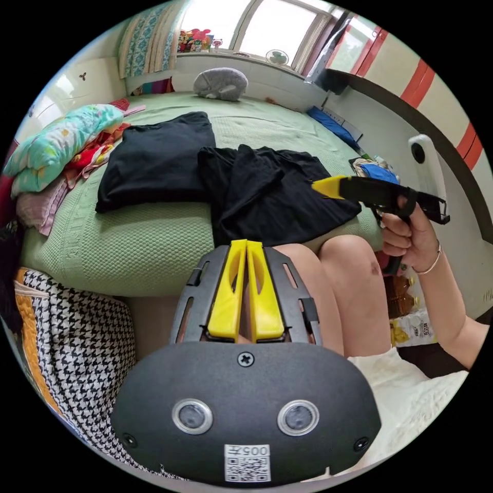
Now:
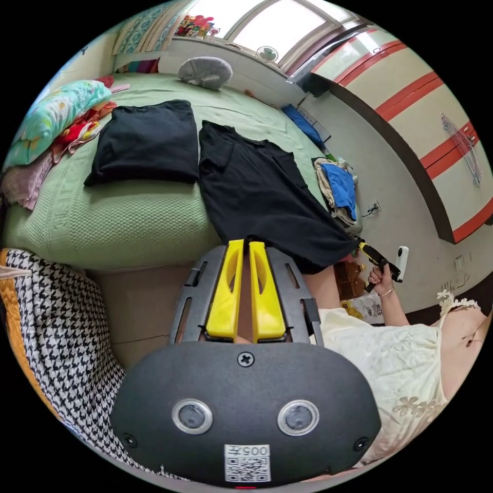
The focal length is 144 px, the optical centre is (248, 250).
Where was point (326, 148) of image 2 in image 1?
[360, 148]
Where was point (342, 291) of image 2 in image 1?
[389, 310]
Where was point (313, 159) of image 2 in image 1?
[350, 161]
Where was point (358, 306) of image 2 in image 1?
[405, 325]
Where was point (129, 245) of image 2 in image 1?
[142, 278]
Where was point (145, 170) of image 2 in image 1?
[154, 192]
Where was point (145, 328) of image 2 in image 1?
hidden
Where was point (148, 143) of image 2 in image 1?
[157, 161]
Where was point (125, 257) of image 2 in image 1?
[140, 289]
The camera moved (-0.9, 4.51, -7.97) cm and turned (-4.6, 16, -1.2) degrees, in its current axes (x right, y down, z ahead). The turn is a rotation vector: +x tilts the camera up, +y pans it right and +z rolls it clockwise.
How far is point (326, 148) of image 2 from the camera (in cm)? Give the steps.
Match in image 1: (360, 148)
Lens distortion: too large to triangulate
Depth ≈ 133.6 cm
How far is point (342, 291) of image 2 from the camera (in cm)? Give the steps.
Match in image 1: (389, 310)
Lens distortion: too large to triangulate
Depth ≈ 139.0 cm
